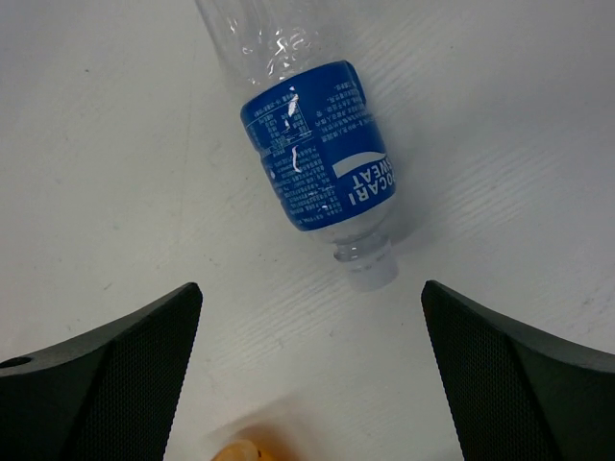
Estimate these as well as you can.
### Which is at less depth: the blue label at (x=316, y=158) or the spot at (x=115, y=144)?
the blue label

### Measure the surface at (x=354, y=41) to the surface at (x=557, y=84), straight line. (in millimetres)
111 millimetres

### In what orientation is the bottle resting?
Lying on its side

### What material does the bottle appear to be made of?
The bottle appears to be made of clear plastic.

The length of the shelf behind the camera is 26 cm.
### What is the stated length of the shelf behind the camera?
26 cm

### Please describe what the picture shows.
A clear bottle with a blue Pocari Sweat label lies on a pale surface between two dark gripper fingers, with part of an orange object visible at the bottom edge.

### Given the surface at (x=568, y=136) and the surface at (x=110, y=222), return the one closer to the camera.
the surface at (x=568, y=136)

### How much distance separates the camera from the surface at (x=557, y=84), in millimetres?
197 millimetres

